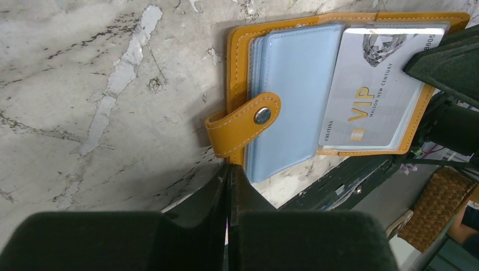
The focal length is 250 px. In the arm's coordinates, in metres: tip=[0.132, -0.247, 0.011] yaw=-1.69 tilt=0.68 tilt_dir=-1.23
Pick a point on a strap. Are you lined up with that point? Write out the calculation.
Strap: at (243, 125)
Spot straight below the gripper: (226, 166)
Error right in the image ≈ -0.001 m
Error up in the image ≈ 0.038 m
Image right, in the arm's axes = (cos(yaw), sin(yaw)) = (cos(-1.69), sin(-1.69)) = (-0.119, -0.993)
Image up, in the arm's axes = (-sin(yaw), cos(yaw)) = (0.993, -0.119)
Move = error right × image right + error up × image up = -0.001 × (-0.119, -0.993) + 0.038 × (0.993, -0.119) = (0.038, -0.004) m
Target = tip + move = (0.132, -0.247) + (0.038, -0.004) = (0.170, -0.251) m
Distance to move = √(0.038² + (-0.004)²) = 0.038 m
Lined up (within 0.02 m)? 0.038 ≥ 0.02, so no
